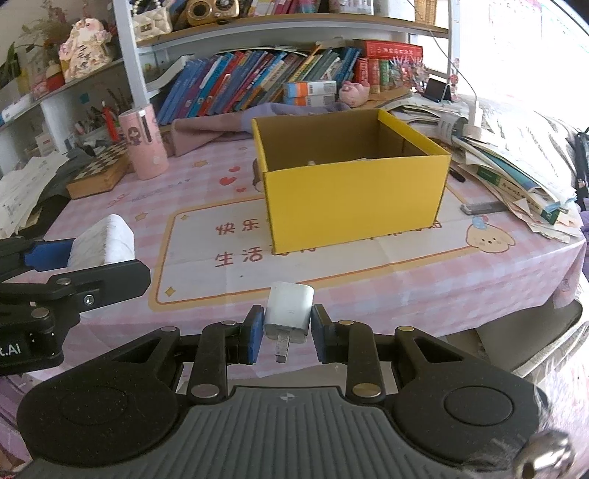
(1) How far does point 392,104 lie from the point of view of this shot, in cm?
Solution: 61.8 centimeters.
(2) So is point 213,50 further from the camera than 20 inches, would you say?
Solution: Yes.
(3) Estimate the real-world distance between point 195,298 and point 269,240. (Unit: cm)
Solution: 12.8 centimeters.
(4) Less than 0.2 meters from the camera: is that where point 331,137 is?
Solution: No.
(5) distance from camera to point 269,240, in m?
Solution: 0.379 meters.
